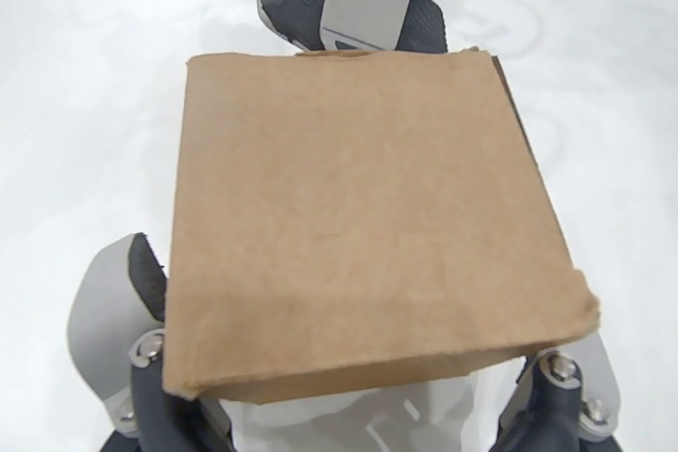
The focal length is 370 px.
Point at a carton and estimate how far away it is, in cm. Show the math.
Location: (369, 205)
Endpoints: (172, 229), (558, 222)
Size in the image = √((558 - 172)² + (229 - 222)²) = 386 px
Physical size ≈ 8.4 cm
Distance = focal length · physical size / size in the image = 370 · 8.4 / 386 = 8.1 cm
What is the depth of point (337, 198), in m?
0.08
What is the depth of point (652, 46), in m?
0.25
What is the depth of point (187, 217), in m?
0.07
